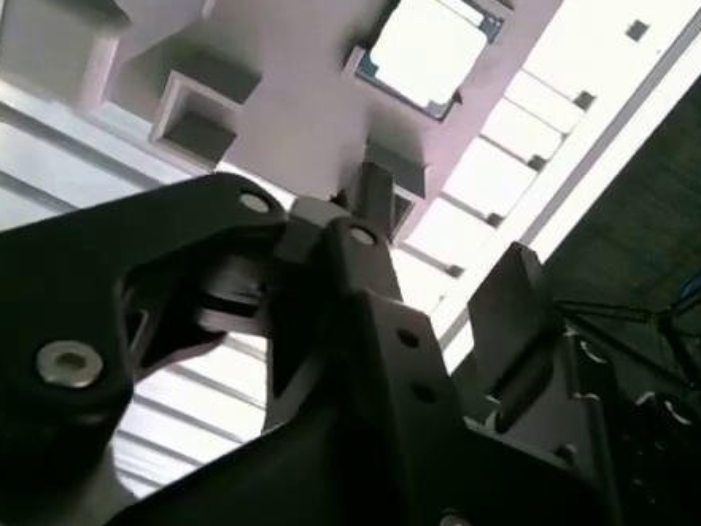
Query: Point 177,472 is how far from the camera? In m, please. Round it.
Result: That's 0.48 metres.
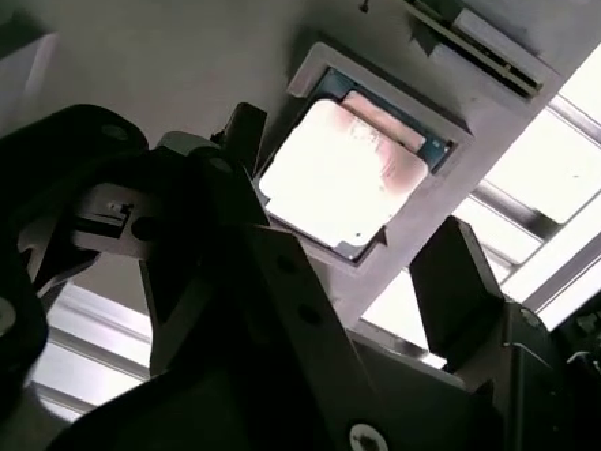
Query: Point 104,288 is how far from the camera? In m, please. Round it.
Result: That's 0.22 metres.
